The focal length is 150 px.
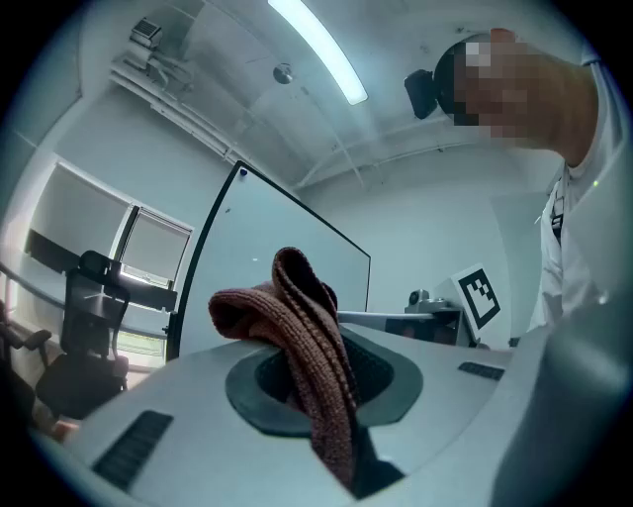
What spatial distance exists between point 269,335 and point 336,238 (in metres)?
0.894

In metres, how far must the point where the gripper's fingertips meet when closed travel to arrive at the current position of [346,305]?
0.937

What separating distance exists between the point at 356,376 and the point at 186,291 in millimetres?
498

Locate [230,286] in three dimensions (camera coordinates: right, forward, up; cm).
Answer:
(-29.3, 45.5, -11.5)

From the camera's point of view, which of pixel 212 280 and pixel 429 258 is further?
pixel 429 258

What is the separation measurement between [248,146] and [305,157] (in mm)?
986

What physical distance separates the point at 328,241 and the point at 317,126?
203.3cm

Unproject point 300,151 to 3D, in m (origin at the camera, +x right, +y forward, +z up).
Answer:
(-0.310, 2.295, 1.763)

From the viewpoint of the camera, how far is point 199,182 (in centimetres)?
153.2

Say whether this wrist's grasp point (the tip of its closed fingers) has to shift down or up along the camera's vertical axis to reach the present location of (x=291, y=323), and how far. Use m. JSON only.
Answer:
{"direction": "up", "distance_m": 0.019}

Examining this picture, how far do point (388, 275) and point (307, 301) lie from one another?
1.667 meters

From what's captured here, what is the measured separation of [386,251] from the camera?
1.648 metres

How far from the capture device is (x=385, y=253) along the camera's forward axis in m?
1.644

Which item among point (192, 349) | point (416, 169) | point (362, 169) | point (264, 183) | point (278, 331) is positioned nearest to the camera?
point (278, 331)

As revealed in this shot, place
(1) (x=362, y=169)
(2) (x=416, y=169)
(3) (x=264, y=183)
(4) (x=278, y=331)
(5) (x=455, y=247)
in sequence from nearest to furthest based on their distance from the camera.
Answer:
(4) (x=278, y=331)
(3) (x=264, y=183)
(5) (x=455, y=247)
(2) (x=416, y=169)
(1) (x=362, y=169)

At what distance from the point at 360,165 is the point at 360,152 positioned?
0.798 ft

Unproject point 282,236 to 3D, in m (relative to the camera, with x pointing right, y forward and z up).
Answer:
(-0.154, 0.634, 0.071)

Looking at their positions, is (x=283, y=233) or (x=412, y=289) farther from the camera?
(x=412, y=289)

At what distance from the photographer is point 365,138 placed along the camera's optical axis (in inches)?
70.55

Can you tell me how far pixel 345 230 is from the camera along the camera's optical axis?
2.093 m

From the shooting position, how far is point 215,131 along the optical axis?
126.3cm

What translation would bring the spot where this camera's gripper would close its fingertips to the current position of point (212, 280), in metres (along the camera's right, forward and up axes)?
(-0.342, 0.301, -0.036)

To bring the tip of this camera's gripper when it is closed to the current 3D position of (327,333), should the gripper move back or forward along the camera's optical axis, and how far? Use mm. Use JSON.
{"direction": "back", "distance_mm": 40}

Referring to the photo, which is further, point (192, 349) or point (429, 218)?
point (429, 218)

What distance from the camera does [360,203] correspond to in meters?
2.110

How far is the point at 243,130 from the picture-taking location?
1.851 m

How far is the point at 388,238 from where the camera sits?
1.689 m
